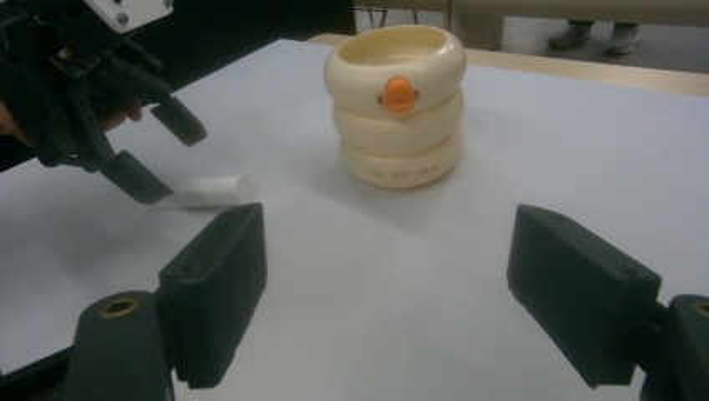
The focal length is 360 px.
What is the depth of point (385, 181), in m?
0.284
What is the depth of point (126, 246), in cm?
29.3
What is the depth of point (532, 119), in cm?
34.2
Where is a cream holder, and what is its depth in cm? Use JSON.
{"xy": [395, 71], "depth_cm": 22.9}
